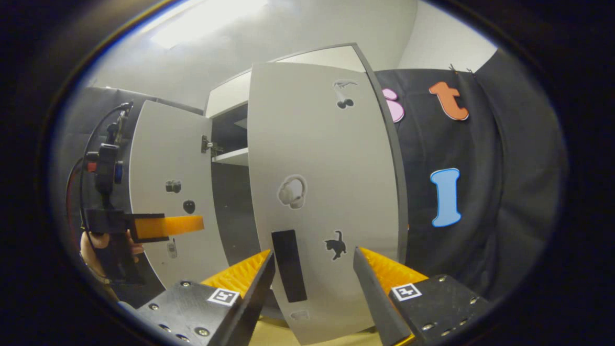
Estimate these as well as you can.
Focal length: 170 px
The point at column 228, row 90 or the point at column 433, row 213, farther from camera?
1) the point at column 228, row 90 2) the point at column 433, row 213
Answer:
2
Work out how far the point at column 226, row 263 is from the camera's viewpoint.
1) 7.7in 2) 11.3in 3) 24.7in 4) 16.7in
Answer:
4
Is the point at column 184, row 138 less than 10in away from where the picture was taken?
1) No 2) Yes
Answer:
1
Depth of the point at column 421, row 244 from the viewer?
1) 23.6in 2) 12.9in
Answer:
1
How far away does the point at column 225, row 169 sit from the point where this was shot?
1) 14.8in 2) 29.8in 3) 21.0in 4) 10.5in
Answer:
3
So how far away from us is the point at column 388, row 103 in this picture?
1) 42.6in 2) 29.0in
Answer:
2
